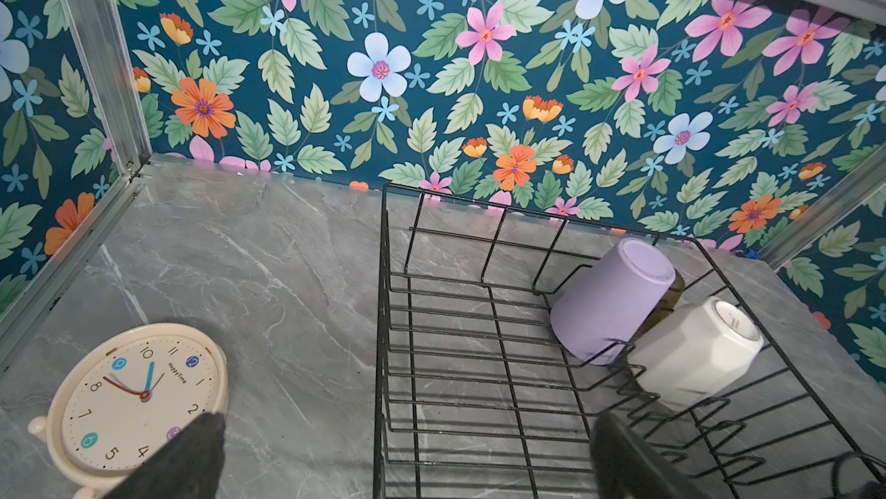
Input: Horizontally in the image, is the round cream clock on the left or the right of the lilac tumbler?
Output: left
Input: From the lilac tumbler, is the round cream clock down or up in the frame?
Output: down
